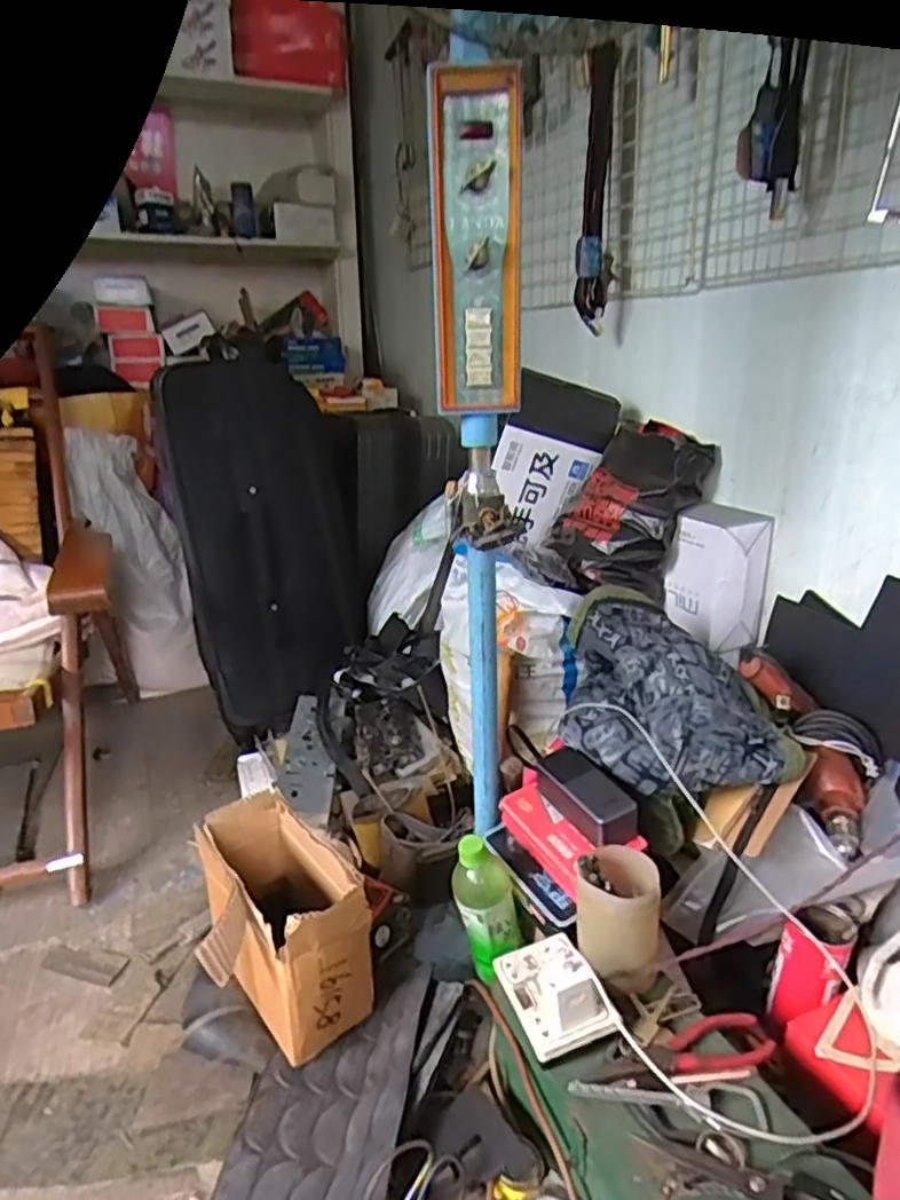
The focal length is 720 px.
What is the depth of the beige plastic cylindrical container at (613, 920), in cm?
73.1
